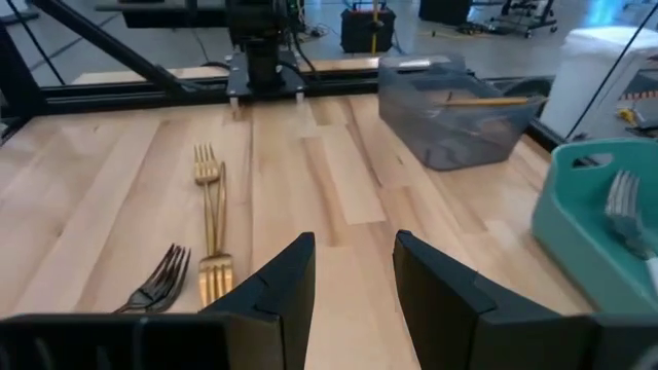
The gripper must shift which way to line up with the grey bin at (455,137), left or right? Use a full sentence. The grey bin at (455,137) lies to the gripper's right.
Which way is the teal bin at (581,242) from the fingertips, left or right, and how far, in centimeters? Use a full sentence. To line the gripper up with the teal bin at (581,242), it needs to move 18.4 cm to the right.
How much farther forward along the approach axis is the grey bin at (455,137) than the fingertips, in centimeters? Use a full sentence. The approach depth from the fingertips to the grey bin at (455,137) is about 27.4 cm.
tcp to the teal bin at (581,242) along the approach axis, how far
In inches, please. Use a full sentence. The along-axis distance from the fingertips to the teal bin at (581,242) works out to 5.0 in.
